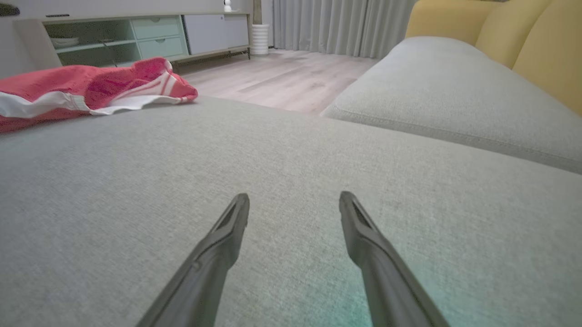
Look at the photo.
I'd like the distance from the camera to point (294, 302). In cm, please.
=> About 10.7 centimetres.
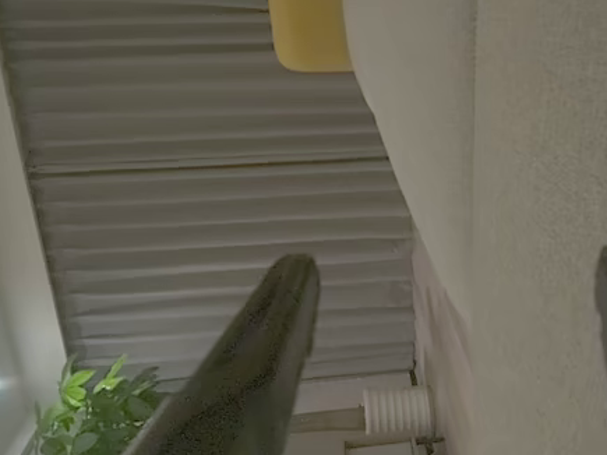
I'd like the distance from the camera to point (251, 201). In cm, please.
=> About 413.8 centimetres.
